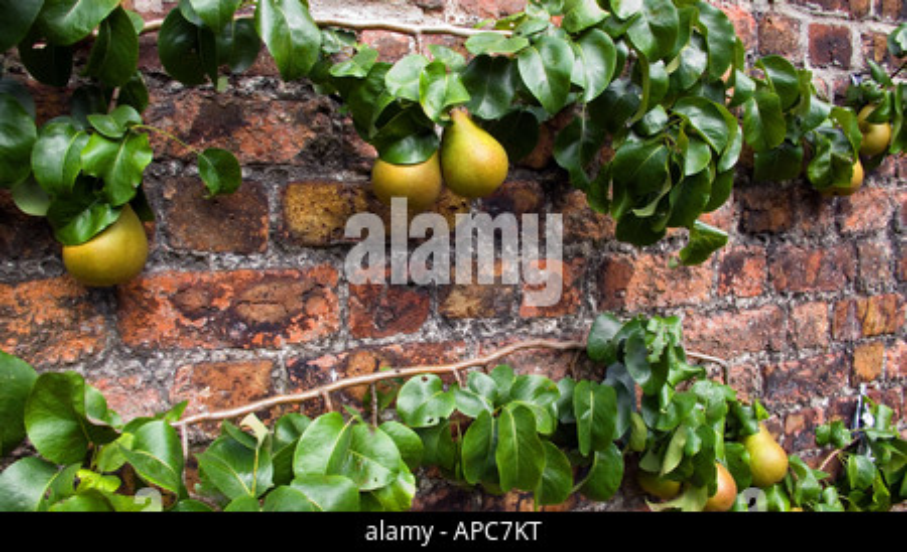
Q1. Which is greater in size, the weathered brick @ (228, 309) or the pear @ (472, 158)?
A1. The weathered brick

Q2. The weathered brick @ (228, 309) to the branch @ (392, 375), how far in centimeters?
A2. 18.6 cm

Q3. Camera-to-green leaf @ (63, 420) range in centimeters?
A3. 87.1 cm

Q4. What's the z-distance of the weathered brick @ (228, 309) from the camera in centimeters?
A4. 99.9 cm

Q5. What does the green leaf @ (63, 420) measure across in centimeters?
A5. 5.9 cm

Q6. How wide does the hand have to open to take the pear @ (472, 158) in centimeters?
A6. 6.3 cm

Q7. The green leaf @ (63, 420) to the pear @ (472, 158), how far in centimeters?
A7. 45.6 cm

